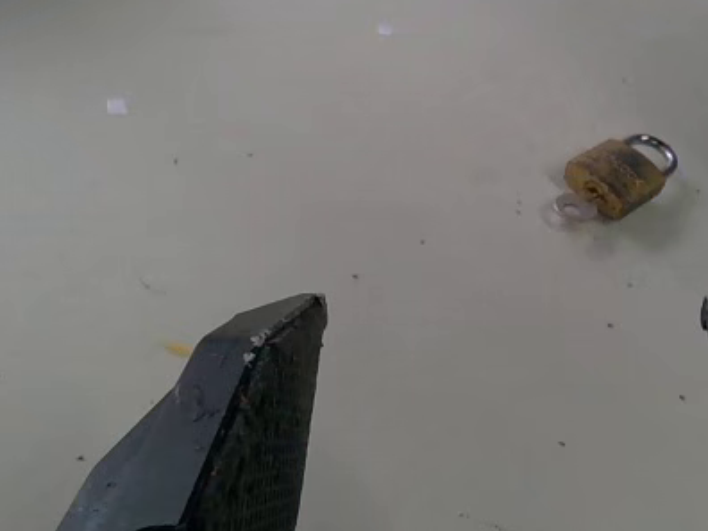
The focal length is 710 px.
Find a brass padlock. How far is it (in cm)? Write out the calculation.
Location: (612, 179)
Edge pixels: (597, 146), (630, 211)
Apparent span = √((630 − 597)² + (211 − 146)²) = 73 px
True span ≈ 2.4 cm
Distance = focal length × true span ÷ apparent span = 710 × 2.4 ÷ 73 = 23.3 cm
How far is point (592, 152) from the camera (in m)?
0.23
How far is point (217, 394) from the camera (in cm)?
7.0
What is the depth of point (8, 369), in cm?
14.8
